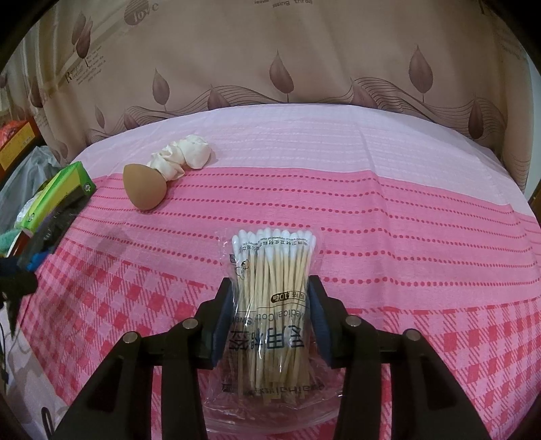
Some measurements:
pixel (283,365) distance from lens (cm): 8.2
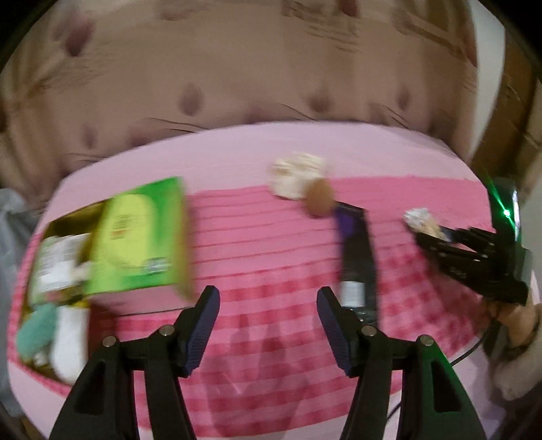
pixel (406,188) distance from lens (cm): 29.5
